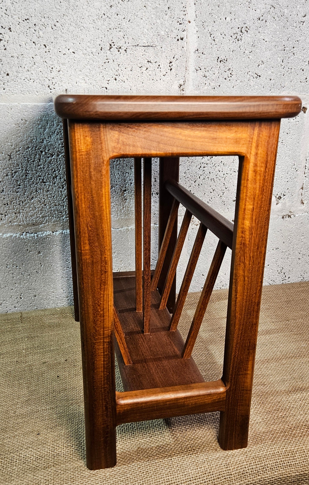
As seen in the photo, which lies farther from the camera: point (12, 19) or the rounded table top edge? Point (12, 19).
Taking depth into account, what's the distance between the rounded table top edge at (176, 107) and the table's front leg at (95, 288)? 10.0 inches.
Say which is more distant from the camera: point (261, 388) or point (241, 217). Point (261, 388).
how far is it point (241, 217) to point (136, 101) 8.3 inches.
